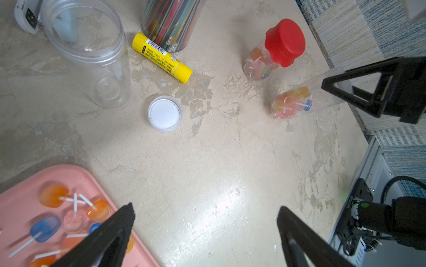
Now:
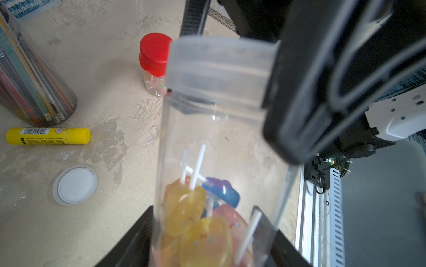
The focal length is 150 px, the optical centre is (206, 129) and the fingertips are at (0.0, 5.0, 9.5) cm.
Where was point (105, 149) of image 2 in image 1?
[194, 98]
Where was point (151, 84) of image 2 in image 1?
[253, 65]
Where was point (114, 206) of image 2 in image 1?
[184, 152]
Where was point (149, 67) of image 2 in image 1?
[274, 49]
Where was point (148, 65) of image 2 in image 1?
[275, 47]
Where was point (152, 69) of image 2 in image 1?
[275, 53]
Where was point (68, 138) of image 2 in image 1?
[176, 70]
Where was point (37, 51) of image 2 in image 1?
out of view
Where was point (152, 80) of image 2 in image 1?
[255, 62]
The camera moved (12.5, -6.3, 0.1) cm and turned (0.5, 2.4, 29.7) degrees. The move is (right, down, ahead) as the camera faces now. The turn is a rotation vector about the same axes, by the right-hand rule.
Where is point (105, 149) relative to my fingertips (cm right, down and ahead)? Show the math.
In image 1: (194, 98)
Lens distortion: small
With the camera's turn undone = (194, 98) rotated by (-0.5, -2.4, -29.7) degrees = (174, 111)
Parallax in x = 174 - 105 = 69 px
Pixels from centre = 174 - 206 = -32 px
Depth = (focal length × move right - pixels from centre × move ahead) / parallax = (150 × 12.5 - (-32) × 0.1) / 69 = (1875 - (-3.2)) / 69 = 1878.2 / 69 = 27.2 cm
Right of the camera ≈ -18.3 cm
Down from the camera ≈ 3.4 cm
From the fingertips = (right, down, depth) - fingertips = (-18.3, 3.4, 27.2) - (0.0, 5.0, 9.5) = (-18.3, -1.6, 17.7) cm
Is that point where the fingertips would close? no
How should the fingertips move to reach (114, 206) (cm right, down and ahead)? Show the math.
In image 1: (184, 152)
Lens distortion: small
With the camera's turn undone = (184, 152) rotated by (-0.5, -2.4, -29.7) degrees = (193, 163)
Parallax in x = 193 - 114 = 79 px
Pixels from centre = 193 - 206 = -13 px
Depth = (focal length × move right - pixels from centre × move ahead) / parallax = (150 × 12.5 - (-13) × 0.1) / 79 = (1875 - (-1.3)) / 79 = 1876.3 / 79 = 23.8 cm
Right of the camera ≈ -14.6 cm
Down from the camera ≈ 11.5 cm
From the fingertips = (right, down, depth) - fingertips = (-14.6, 11.5, 23.8) - (0.0, 5.0, 9.5) = (-14.6, 6.5, 14.3) cm
Is that point where the fingertips would close? no
